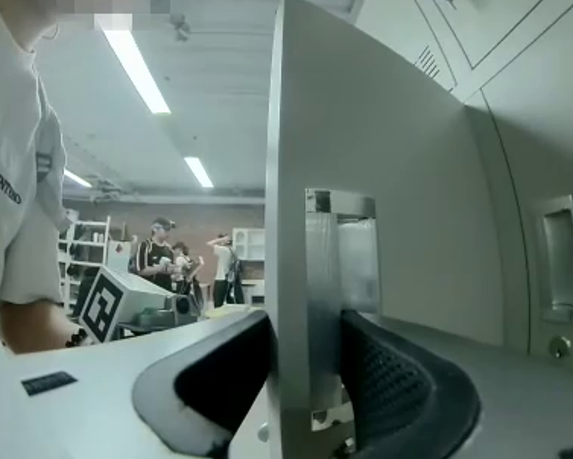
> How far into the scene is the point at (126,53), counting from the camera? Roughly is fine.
roughly 110cm
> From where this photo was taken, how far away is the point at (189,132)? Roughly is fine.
roughly 282cm
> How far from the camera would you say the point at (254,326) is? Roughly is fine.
roughly 9cm
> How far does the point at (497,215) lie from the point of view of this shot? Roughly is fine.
roughly 19cm
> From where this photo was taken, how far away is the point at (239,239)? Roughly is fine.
roughly 484cm
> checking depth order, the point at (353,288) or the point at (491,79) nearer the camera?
the point at (353,288)
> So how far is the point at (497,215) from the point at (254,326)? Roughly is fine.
roughly 26cm
